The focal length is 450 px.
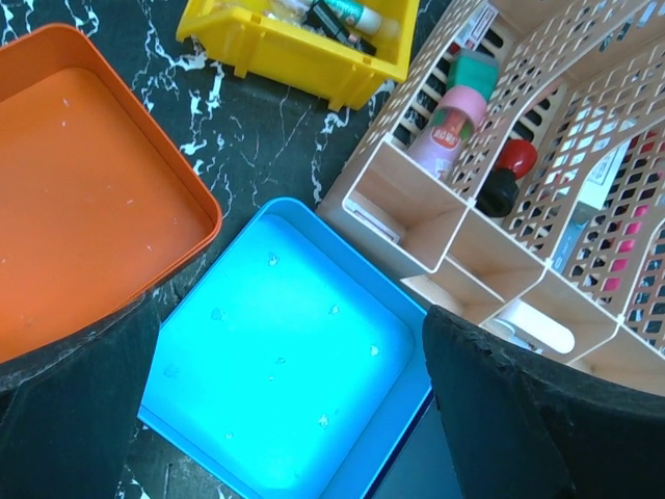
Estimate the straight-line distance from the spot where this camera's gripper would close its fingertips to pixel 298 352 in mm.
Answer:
230

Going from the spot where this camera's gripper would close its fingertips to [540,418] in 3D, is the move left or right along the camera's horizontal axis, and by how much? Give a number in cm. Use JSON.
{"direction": "right", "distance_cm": 5.1}

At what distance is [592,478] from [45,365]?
97 millimetres

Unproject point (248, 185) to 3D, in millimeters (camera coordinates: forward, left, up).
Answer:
(378, 71, 54)

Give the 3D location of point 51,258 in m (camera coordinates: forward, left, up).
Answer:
(0.313, 0.207, -0.007)

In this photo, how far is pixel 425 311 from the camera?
13.92 inches

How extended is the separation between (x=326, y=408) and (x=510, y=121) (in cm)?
27.6

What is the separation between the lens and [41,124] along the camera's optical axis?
1.064 feet

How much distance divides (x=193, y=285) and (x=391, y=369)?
0.183 m

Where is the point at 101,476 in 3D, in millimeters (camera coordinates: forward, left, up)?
(102, 55, -55)

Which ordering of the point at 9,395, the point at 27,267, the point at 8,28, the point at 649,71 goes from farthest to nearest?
the point at 649,71 → the point at 8,28 → the point at 27,267 → the point at 9,395

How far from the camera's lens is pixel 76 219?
0.323 metres

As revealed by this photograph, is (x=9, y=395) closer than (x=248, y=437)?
Yes

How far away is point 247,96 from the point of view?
0.390 meters

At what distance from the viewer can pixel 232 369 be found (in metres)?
0.347

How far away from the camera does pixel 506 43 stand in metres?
0.492

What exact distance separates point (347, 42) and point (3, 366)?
39.5 centimetres

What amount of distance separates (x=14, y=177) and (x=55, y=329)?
0.385 ft

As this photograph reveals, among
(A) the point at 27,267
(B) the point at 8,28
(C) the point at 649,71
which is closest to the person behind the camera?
(A) the point at 27,267

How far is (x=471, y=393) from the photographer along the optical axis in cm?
11.0

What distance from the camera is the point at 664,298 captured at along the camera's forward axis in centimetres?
45.0

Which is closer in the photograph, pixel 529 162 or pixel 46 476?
pixel 46 476

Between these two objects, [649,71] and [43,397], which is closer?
[43,397]

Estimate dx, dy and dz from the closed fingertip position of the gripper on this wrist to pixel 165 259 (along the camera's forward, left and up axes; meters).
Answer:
(0.192, 0.115, 0.011)

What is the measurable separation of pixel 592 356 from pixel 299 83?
37.2cm

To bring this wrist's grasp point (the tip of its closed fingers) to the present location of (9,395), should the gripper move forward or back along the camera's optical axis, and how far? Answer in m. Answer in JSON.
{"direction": "back", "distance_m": 0.080}

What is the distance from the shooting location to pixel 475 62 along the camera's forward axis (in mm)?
446
